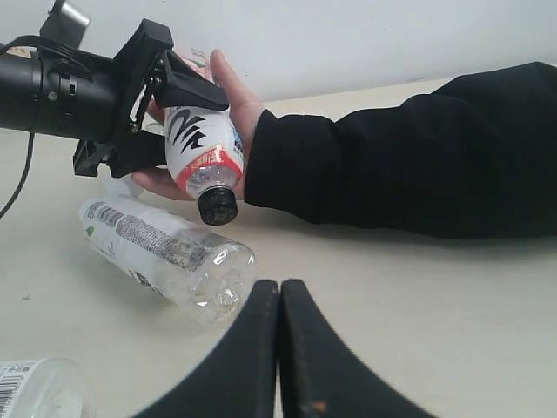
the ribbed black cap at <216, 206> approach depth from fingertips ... 6 in.
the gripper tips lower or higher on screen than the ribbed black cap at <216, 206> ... Lower.
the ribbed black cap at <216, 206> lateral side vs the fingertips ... Left.
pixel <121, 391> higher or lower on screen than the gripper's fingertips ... Lower.
